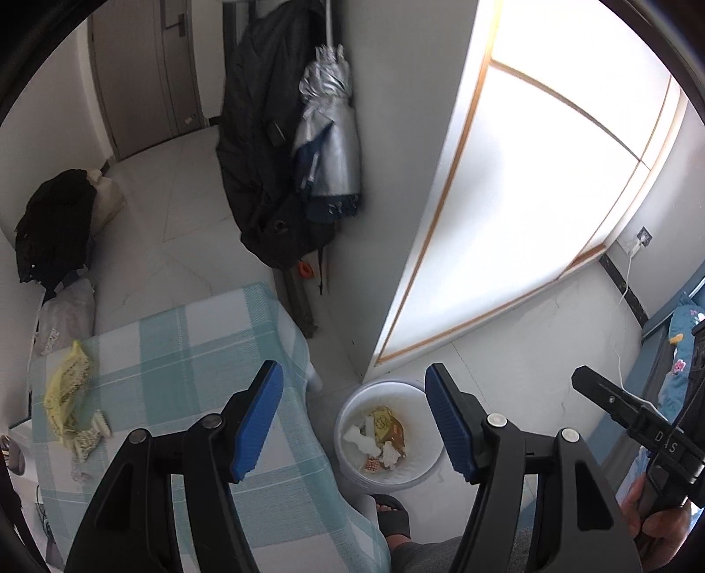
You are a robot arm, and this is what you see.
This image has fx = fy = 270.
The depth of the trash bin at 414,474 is 39.5 centimetres.
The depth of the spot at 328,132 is 25.2 centimetres.
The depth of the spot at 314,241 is 44.3 centimetres.
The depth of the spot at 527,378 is 71.1 centimetres.
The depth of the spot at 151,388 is 22.2 centimetres.
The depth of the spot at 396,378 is 46.0 centimetres.
